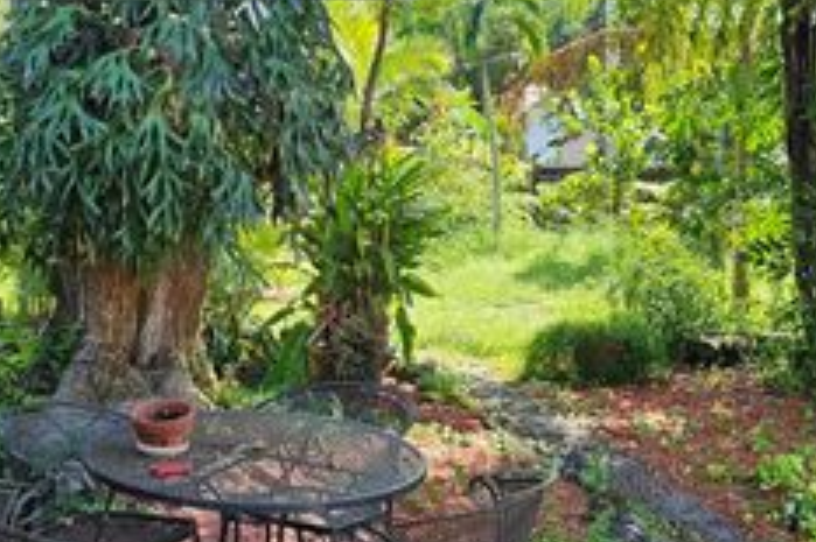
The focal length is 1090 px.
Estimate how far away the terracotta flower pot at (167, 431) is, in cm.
338.3
